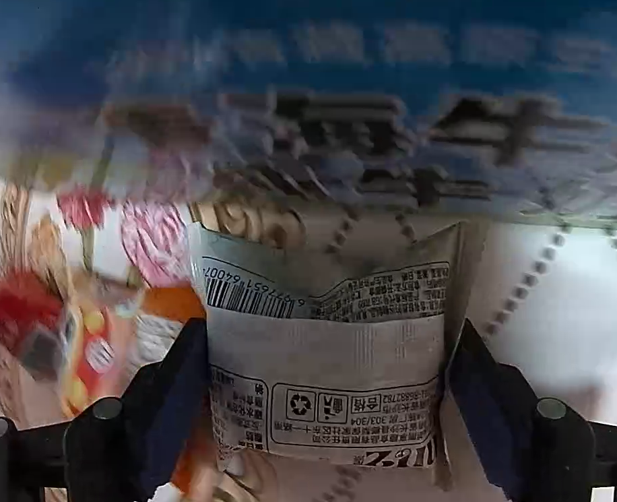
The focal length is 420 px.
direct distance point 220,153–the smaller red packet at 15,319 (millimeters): 151
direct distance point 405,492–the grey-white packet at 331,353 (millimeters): 61
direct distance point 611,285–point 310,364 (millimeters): 92
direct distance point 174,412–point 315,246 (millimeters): 68
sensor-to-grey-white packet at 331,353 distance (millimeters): 101
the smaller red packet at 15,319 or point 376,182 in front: point 376,182
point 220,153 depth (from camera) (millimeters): 90
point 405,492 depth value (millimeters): 117
